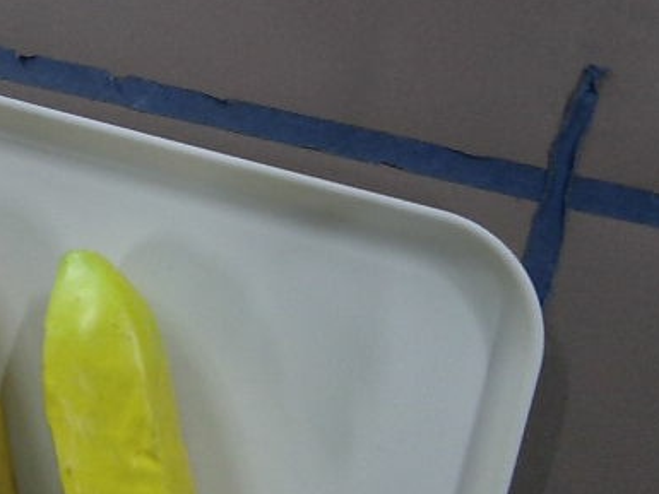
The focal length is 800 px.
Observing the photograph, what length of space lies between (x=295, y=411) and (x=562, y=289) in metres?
0.081

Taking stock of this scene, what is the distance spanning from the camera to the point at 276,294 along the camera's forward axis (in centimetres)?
22.6

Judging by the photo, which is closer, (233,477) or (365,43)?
(233,477)

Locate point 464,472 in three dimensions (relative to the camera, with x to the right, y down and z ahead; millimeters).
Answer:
(36, 61, 217)

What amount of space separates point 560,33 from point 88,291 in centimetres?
15.3

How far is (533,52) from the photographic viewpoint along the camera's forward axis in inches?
9.39

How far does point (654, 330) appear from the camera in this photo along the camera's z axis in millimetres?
226

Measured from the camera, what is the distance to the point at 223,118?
236mm

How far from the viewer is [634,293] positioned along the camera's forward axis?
228 mm

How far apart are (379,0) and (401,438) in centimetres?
12.7

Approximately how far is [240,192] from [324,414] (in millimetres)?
67

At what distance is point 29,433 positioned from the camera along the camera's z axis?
0.219 m

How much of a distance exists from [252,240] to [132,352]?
54 millimetres

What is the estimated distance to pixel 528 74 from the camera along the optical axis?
23.8 cm

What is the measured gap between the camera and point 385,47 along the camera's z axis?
0.784 feet

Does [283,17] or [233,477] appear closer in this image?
[233,477]

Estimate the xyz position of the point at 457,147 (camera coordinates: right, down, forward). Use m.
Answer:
(0.036, -0.028, 0.234)

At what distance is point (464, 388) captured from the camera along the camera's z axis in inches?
8.70

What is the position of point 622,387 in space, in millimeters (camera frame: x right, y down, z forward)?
(79, 38, 224)

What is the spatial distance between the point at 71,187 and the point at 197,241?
4.2cm
